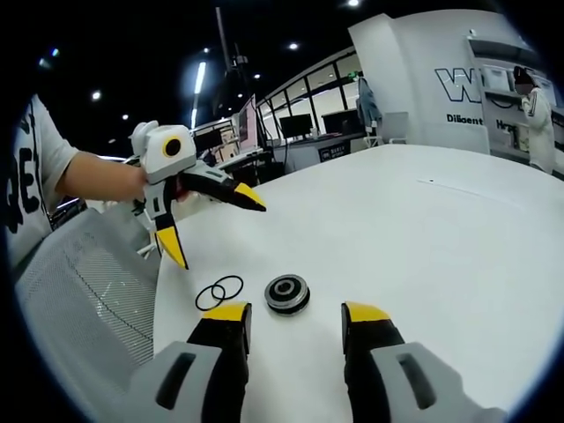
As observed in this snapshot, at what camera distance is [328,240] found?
0.255m

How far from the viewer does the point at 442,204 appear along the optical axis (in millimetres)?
249

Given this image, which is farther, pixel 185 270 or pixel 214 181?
pixel 185 270

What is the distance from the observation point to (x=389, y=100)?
175.2cm

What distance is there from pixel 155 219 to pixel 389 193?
396 mm

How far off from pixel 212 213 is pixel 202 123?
17.389 ft

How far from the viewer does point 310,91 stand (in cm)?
346.9

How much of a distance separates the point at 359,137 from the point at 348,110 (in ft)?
2.636

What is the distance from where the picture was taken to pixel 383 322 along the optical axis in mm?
70

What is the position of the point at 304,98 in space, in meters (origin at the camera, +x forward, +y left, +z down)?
(3.696, -0.321, -2.743)

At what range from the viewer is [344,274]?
189mm

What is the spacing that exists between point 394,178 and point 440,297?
1.194 ft

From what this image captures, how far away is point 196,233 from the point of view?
397mm

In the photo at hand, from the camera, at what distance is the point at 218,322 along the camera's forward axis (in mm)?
81

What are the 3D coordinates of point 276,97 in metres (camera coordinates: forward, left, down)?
(4.286, 0.386, -3.214)

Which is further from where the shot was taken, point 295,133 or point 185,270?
point 295,133

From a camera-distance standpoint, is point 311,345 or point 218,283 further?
point 218,283
